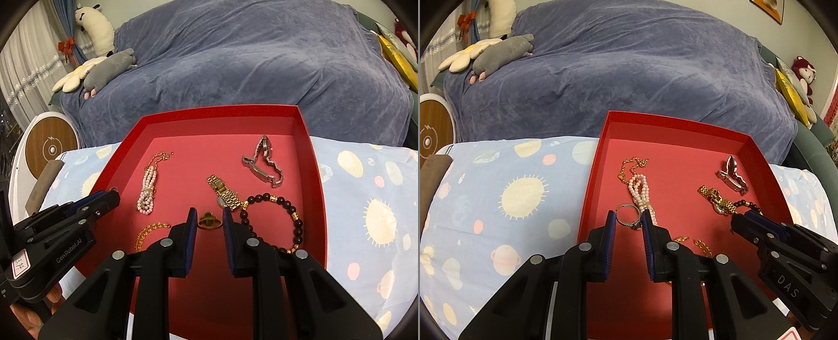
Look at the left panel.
Tell me the distance from the camera to the point at (x=195, y=288). Measure in centimeters.
Answer:
Approx. 11.7 cm.
How far is the point at (x=217, y=269) from where the picture was taken? Measure in centimeters.
Answer:
Approx. 12.6 cm.
Is the point at (x=129, y=246) nearer to the point the photo was taken from than the point at (x=294, y=255)? Reply YES or NO.
Answer:
NO.
Do you think the point at (x=100, y=219) or the point at (x=287, y=258) is closer to the camera?
Answer:
The point at (x=287, y=258).
What is the distance between the camera and the point at (x=281, y=164)? Measure in centimeters.
Answer:
Approx. 17.9 cm.
Work out how far the point at (x=294, y=255) is from the point at (x=100, y=219). Measure in centimeters.
Answer:
Approx. 21.4 cm.
